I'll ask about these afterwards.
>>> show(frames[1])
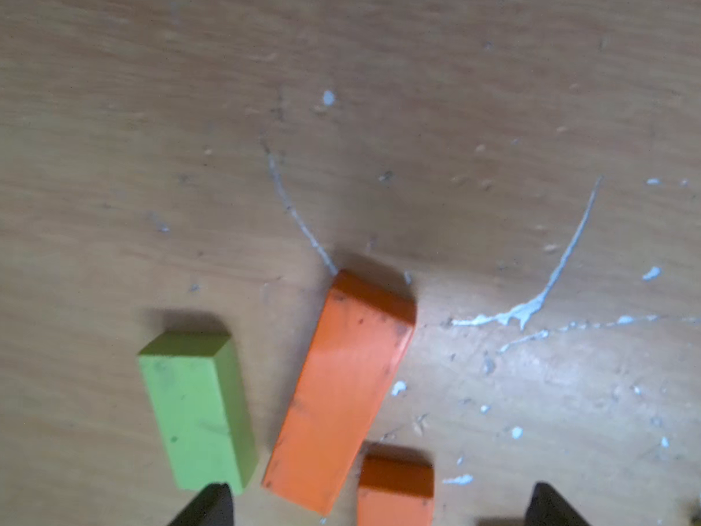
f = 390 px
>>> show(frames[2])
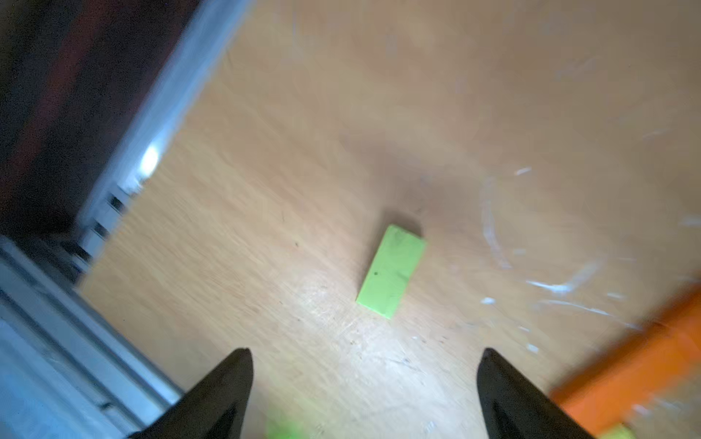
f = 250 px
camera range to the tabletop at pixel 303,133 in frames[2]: 19.2 centimeters
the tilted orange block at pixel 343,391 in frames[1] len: 9.4 centimeters
